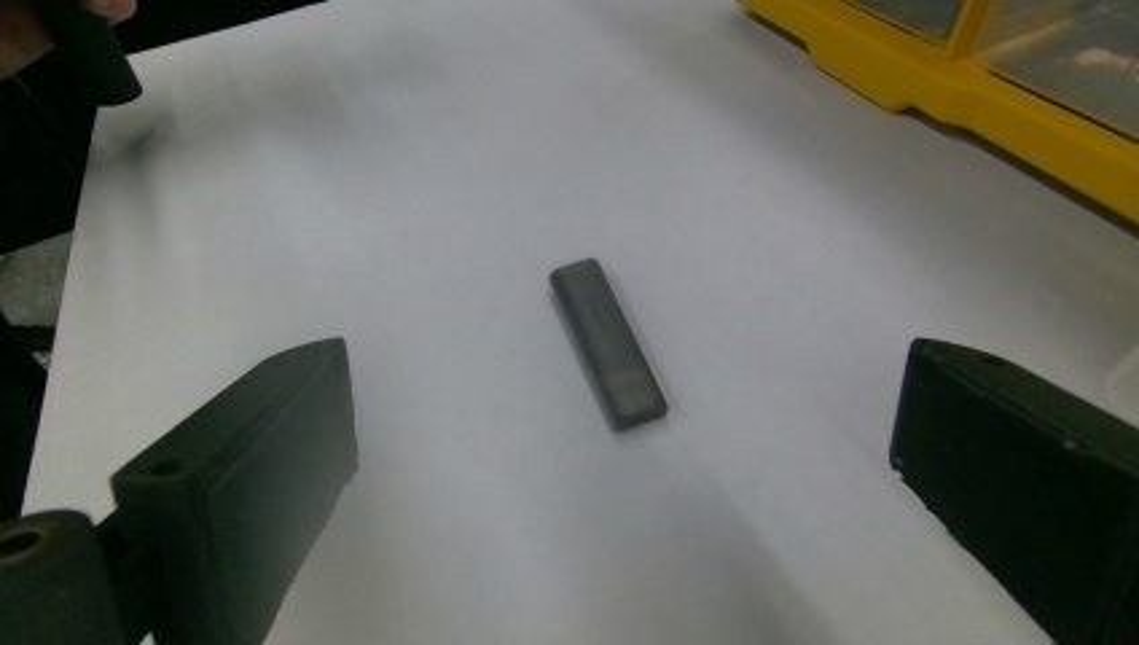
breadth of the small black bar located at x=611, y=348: 0.7 in
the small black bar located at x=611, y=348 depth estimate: 7.0 in
